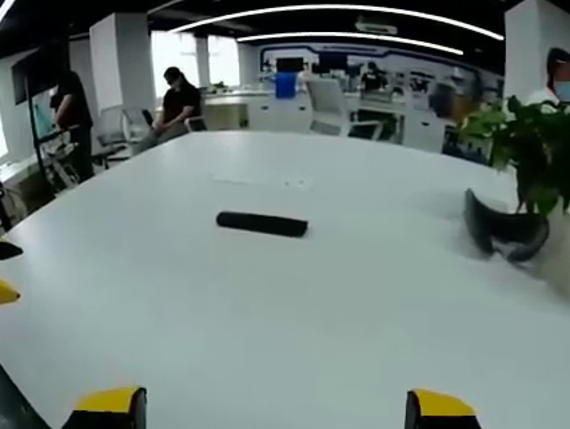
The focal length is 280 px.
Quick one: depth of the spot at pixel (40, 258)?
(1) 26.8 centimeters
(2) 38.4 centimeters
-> 2
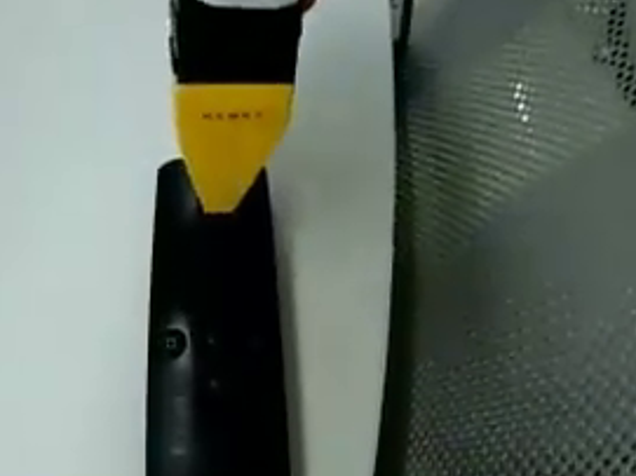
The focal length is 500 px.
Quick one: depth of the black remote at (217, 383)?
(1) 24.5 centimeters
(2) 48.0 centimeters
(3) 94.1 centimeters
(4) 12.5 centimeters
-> 4
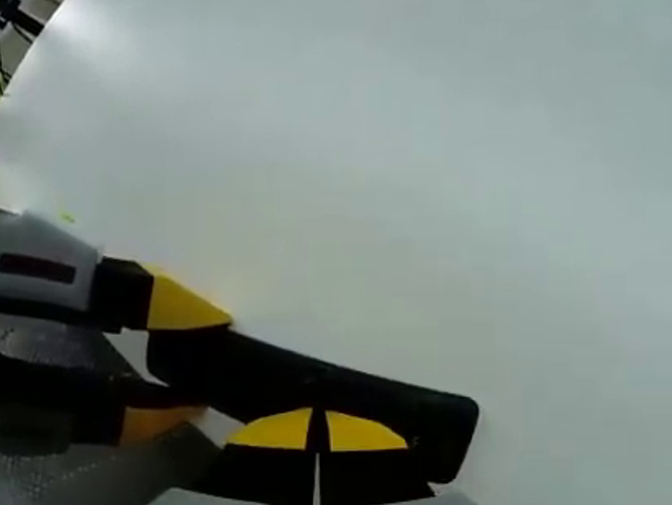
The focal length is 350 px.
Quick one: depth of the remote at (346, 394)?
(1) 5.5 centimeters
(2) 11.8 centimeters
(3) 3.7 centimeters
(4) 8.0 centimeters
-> 2
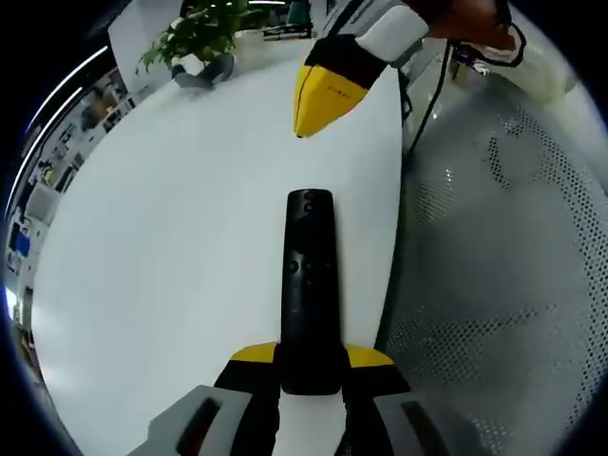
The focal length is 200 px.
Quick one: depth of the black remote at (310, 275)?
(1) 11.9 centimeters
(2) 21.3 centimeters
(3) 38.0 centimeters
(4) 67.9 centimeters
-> 1
